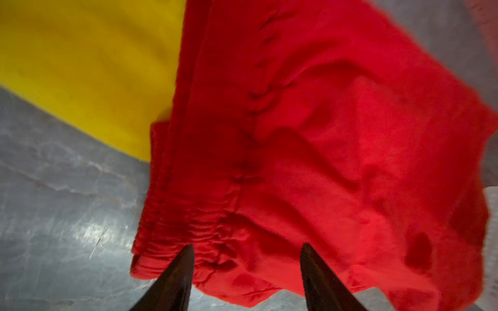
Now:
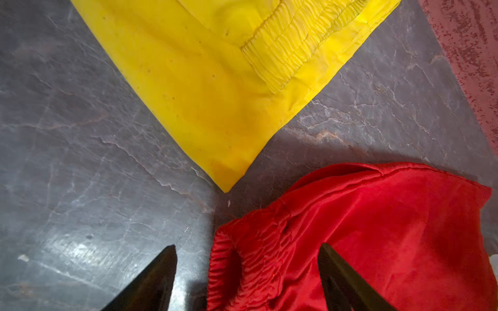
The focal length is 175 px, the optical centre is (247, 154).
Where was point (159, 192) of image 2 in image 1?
[55, 198]
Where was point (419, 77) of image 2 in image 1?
out of view
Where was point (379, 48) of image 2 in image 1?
out of view
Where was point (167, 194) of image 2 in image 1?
[67, 198]
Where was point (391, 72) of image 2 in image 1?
out of view
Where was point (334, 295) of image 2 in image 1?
on the gripper
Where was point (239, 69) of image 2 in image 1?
[109, 22]
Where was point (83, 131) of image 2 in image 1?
out of view
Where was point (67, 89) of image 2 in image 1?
out of view
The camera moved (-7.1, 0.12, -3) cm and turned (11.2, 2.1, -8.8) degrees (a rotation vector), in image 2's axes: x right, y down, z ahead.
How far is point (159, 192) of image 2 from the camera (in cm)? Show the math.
Same point in image 1: (55, 198)
Lens distortion: small
Corrected for the turn = (55, 198) rotated by (-11.2, -2.1, 8.8) degrees = (21, 205)
Disparity in x = 21 - 159 = -138 px
Pixels from centre = 21 - 247 = -226 px
Depth = (focal length * move right - pixels from centre * move ahead) / disparity = (175 * (-7.1) - (-226) * (-3)) / (-138) = (-1242.5 - 678) / (-138) = -1920.5 / (-138) = 13.9 cm
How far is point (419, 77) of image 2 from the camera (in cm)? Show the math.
Same point in image 1: out of view, so can't triangulate
Depth by eye: about 27.3 cm
